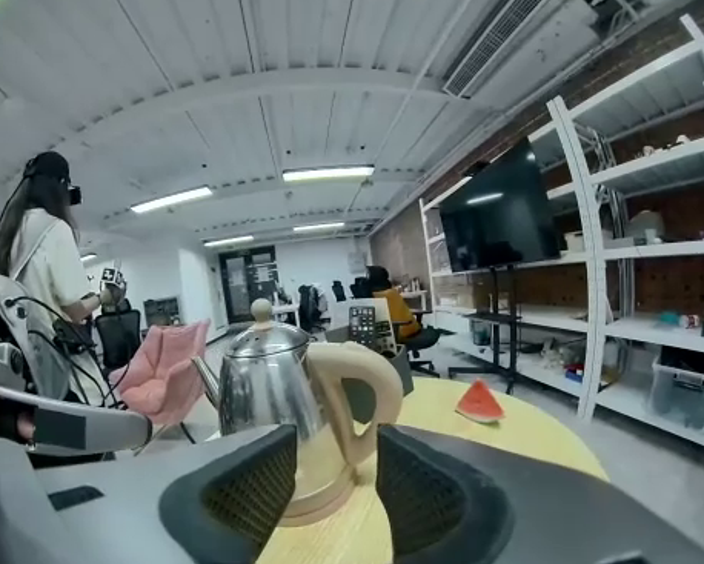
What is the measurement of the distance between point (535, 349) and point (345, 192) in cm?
416.9

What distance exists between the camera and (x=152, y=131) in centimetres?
176.3

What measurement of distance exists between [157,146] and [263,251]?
3.520 m

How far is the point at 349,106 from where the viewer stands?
2.283 m

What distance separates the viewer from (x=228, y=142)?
2433mm

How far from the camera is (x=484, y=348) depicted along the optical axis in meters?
2.131

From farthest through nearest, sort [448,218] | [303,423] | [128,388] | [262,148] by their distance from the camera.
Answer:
[262,148] → [448,218] → [128,388] → [303,423]

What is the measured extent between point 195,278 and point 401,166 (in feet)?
16.337

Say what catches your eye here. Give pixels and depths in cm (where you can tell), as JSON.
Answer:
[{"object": "kettle", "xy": [252, 377], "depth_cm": 19.5}, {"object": "person", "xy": [42, 266]}]

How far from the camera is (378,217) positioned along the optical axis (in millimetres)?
5703

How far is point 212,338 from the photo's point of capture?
4.917 meters

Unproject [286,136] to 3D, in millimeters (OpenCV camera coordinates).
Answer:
(-772, -1817, 2611)

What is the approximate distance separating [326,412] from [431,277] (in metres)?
2.917

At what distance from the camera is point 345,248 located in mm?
5916

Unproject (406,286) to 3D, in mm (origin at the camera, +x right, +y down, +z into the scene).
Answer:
(1140, 86, 4828)

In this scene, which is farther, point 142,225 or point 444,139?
point 142,225

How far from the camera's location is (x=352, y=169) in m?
2.972

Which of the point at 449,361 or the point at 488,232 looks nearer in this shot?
the point at 488,232
